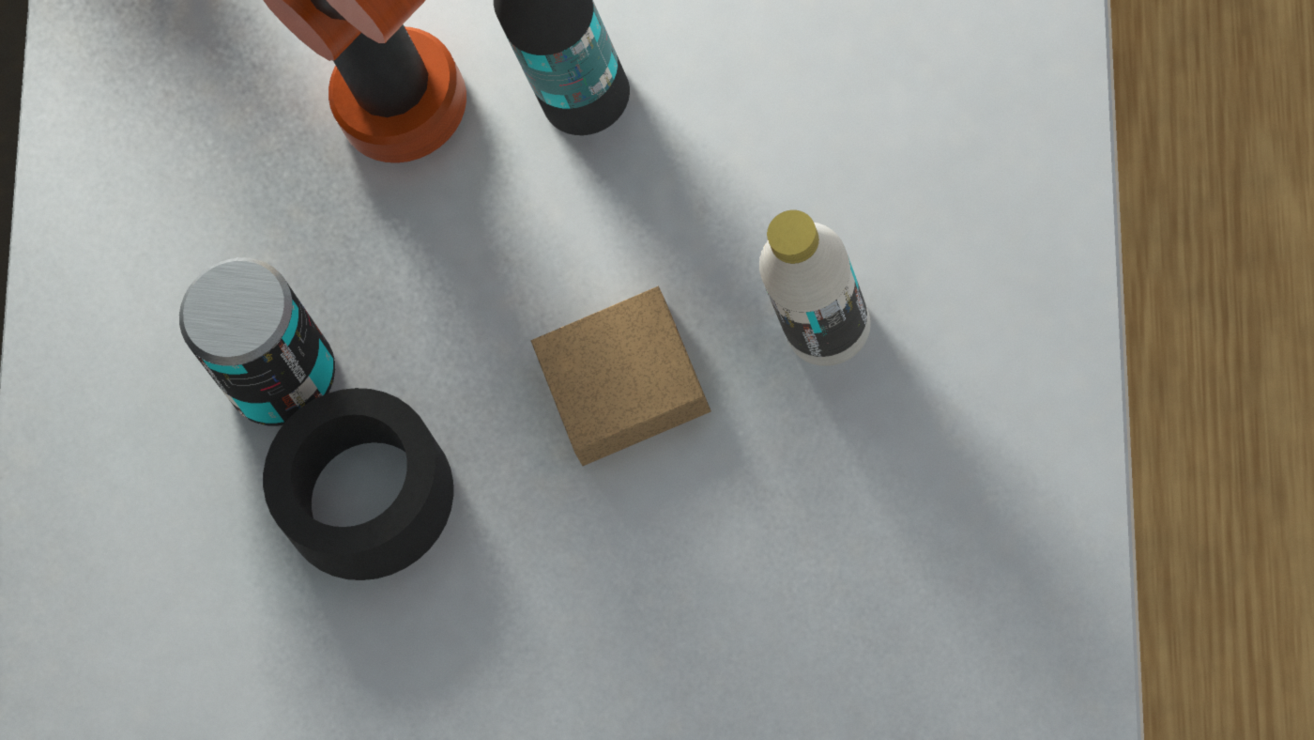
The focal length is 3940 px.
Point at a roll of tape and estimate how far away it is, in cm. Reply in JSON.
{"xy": [328, 439], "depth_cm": 252.4}
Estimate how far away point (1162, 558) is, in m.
3.321
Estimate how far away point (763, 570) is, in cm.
245.8
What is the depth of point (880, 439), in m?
2.477
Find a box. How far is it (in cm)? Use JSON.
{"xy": [620, 376], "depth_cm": 250.1}
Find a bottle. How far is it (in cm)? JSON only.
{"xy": [814, 289], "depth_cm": 240.8}
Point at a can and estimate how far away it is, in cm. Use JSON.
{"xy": [256, 340], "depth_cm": 246.6}
